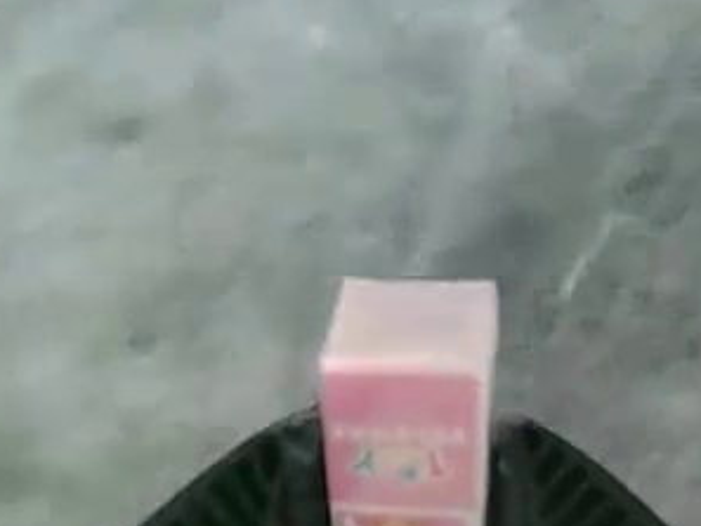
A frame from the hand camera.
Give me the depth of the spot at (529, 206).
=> 0.129 metres
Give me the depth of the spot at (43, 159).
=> 0.135 metres
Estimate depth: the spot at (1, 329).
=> 0.143 metres
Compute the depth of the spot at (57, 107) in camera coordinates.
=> 0.133 metres
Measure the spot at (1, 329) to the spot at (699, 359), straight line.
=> 0.090 metres
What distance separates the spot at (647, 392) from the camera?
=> 0.137 metres
